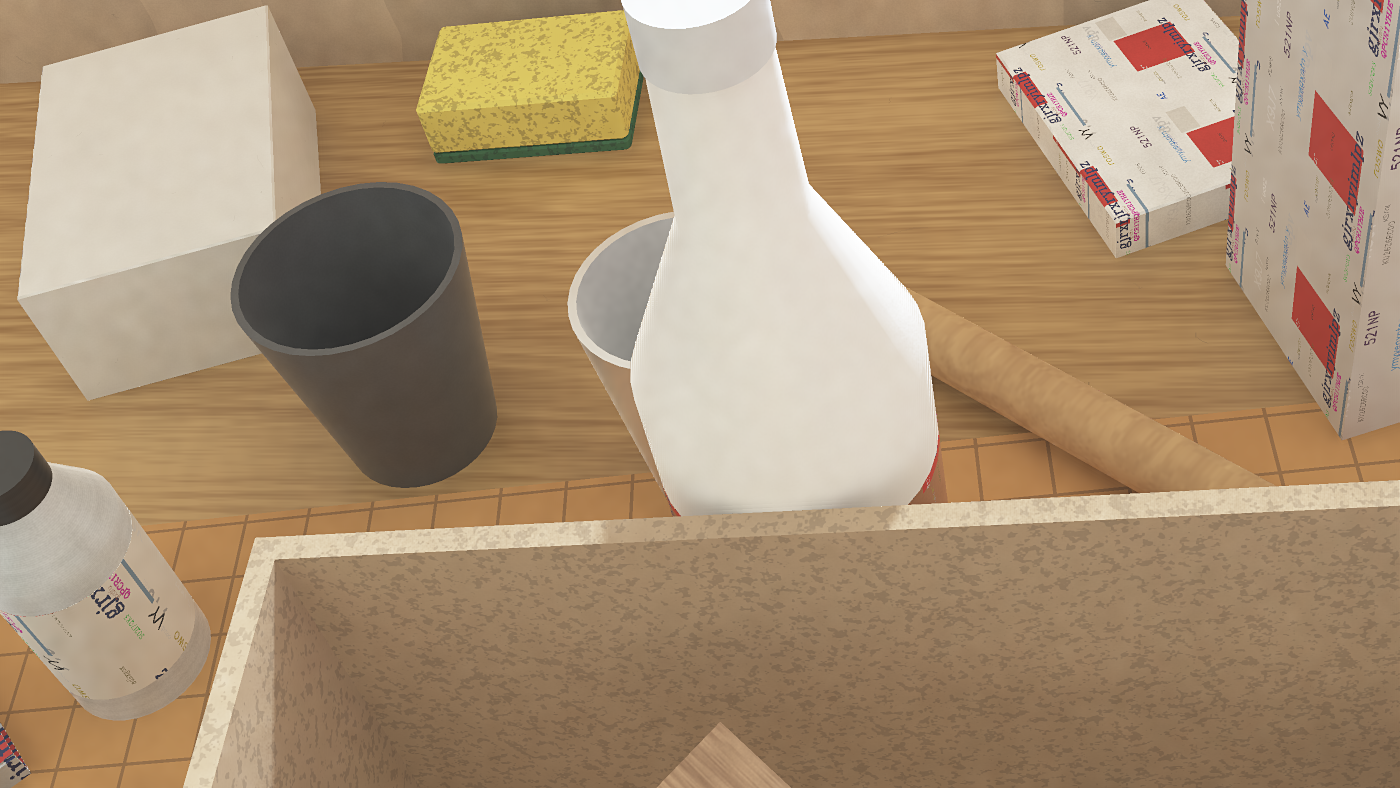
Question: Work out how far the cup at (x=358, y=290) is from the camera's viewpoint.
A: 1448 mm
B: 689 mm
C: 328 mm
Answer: B

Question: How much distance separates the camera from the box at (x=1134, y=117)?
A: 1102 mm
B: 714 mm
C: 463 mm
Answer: B

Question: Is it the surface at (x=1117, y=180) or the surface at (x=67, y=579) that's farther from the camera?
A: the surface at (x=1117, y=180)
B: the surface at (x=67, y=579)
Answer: A

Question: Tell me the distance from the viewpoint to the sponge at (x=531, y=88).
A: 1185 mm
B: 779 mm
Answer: B

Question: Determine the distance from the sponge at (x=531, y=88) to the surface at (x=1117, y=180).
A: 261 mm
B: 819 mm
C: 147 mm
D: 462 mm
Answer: A

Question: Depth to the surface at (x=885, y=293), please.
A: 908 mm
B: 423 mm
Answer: B

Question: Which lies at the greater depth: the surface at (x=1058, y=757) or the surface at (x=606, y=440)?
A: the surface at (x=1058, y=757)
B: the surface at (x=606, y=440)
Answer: B

